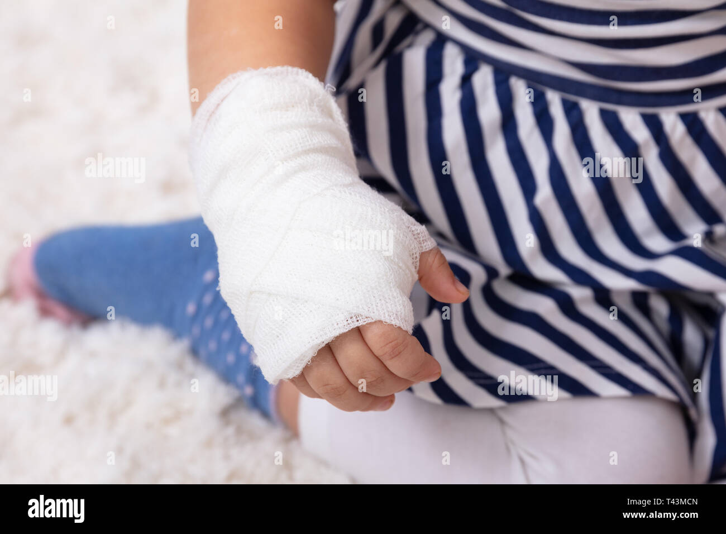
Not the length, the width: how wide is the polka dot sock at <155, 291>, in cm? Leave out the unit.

5.7

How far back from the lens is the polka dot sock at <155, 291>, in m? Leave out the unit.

0.472

